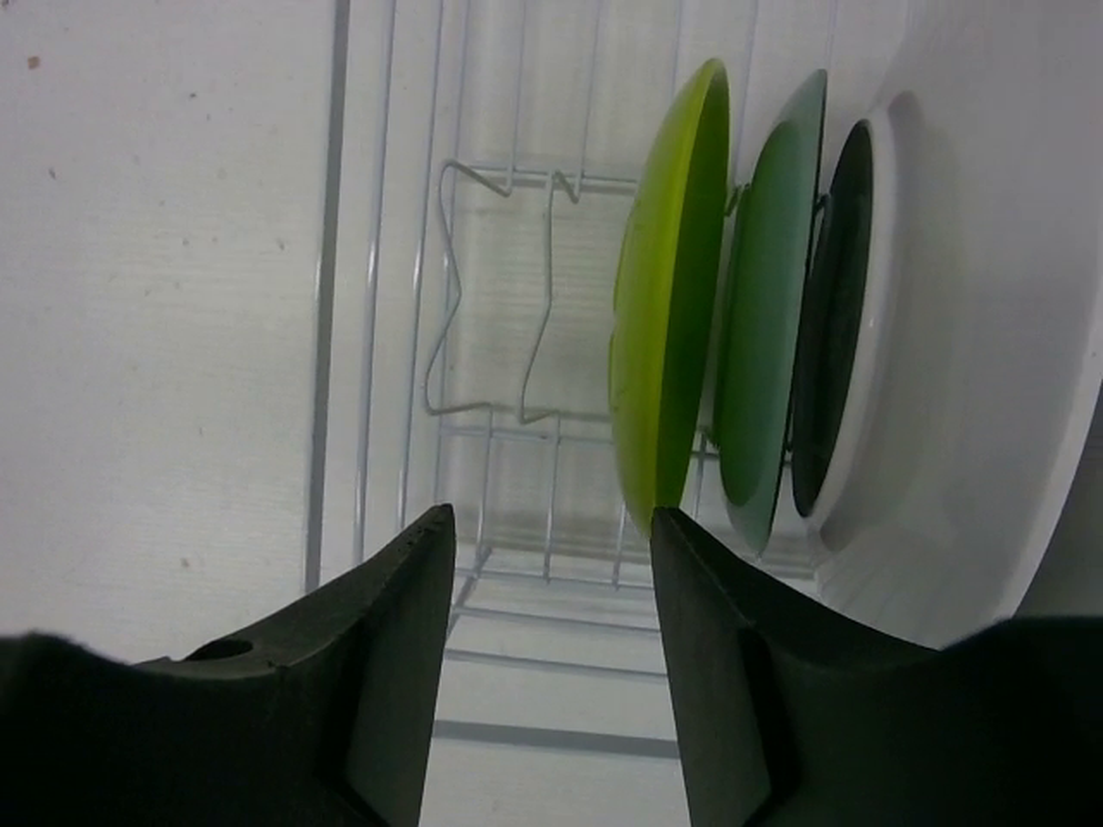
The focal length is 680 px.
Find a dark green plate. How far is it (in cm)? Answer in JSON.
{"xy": [767, 328], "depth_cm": 15.5}
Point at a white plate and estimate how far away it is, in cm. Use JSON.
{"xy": [965, 347], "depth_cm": 12.2}
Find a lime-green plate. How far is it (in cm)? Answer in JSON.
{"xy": [669, 310], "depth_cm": 15.0}
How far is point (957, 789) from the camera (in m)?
0.042
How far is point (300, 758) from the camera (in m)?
0.061
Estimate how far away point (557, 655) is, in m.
0.312
